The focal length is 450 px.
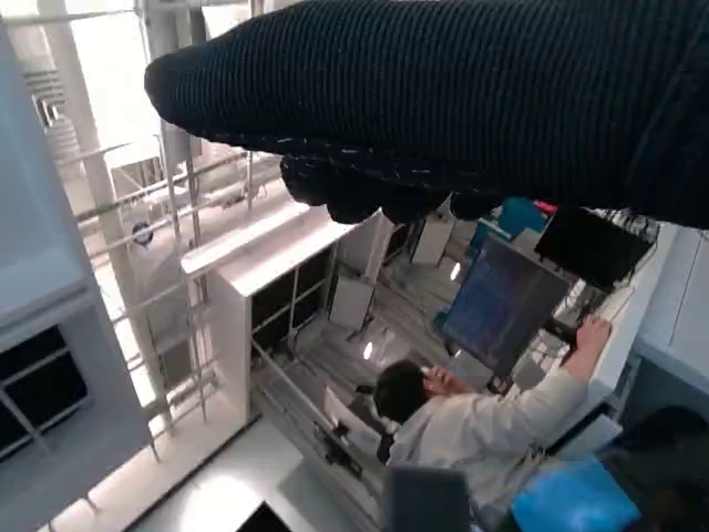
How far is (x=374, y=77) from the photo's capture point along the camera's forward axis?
0.067 metres

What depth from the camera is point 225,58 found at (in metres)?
0.078

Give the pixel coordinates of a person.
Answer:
[465,421]

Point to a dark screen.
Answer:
[504, 305]

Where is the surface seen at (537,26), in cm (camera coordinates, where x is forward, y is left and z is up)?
(5.8, -2.4, 3.1)

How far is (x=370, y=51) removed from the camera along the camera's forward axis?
0.218 ft

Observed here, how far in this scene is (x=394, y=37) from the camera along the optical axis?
66 millimetres

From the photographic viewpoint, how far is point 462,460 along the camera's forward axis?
3.658ft

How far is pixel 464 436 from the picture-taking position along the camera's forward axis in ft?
3.687

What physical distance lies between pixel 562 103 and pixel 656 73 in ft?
0.034

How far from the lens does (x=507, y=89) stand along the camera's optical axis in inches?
2.39

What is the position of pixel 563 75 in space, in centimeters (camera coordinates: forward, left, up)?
(5.7, -2.7, 2.4)

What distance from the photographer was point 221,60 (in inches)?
3.10
